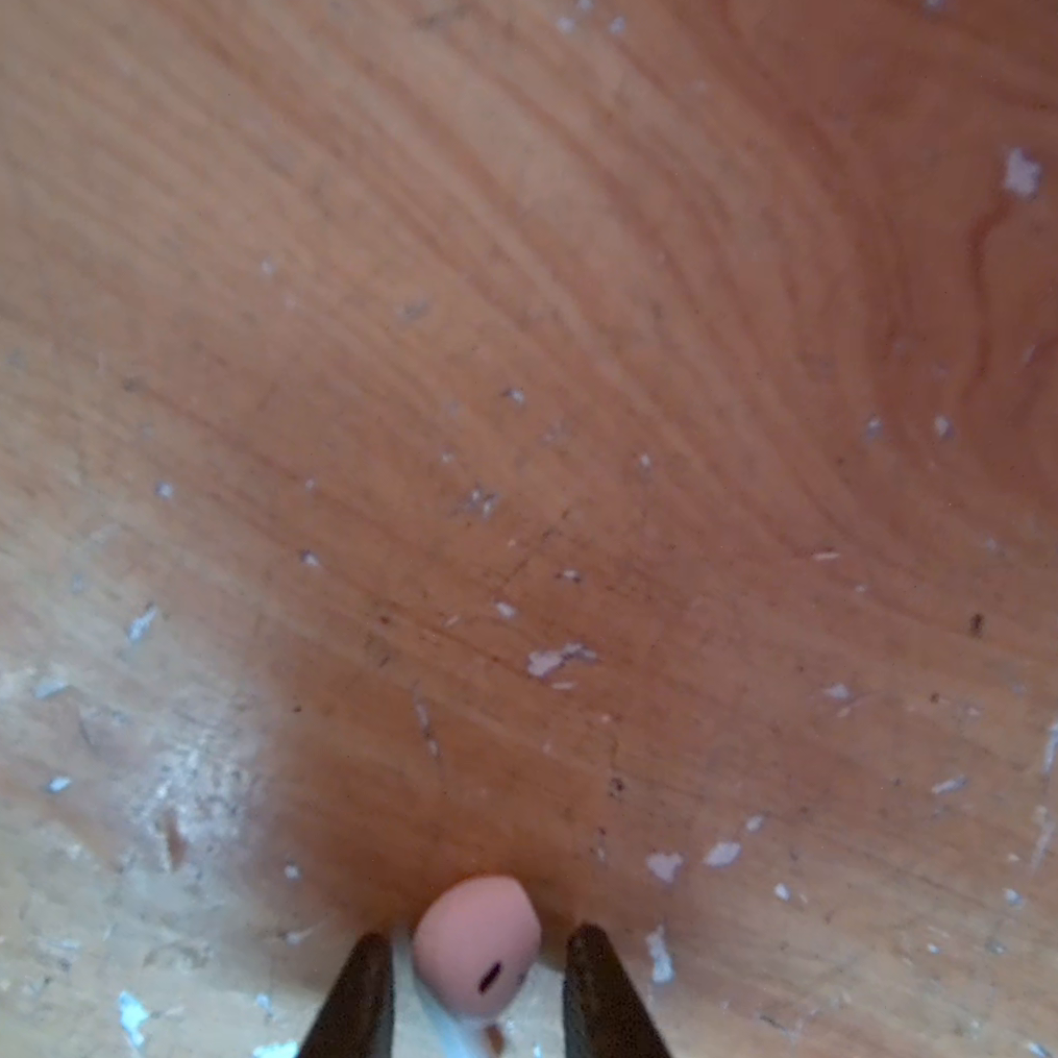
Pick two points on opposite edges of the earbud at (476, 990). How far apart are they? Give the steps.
Physical span ~ 1.3 cm
Edge pixels: (415, 975), (512, 999)
Apparent span = sqrt((512 - 415)**2 + (999 - 975)**2) = 100 px
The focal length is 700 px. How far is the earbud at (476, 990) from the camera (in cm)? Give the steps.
Depth = focal length * physical span / apparent span = 700 * 1.3 / 100 = 9.1 cm
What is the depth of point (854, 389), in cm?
8.5
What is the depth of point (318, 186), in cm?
7.6
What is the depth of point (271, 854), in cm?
9.3
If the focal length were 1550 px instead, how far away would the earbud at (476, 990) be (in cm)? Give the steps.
Depth = focal length * physical span / apparent span = 1550 * 1.3 / 100 = 20.1 cm
